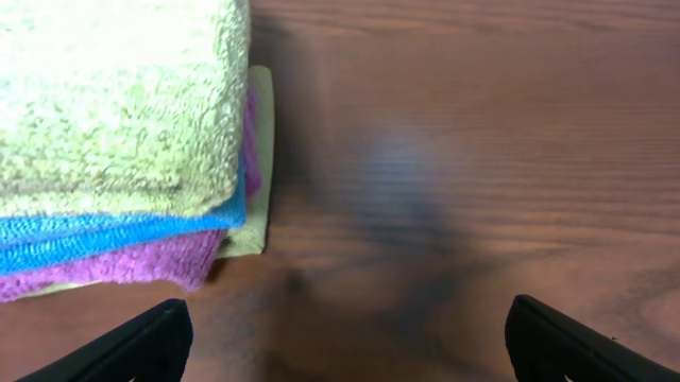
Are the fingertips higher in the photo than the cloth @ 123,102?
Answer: No.
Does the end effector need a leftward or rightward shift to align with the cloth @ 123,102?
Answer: Left for the cloth @ 123,102.
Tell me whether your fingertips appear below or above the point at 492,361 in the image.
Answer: In the image, the fingertips are above the point at 492,361.
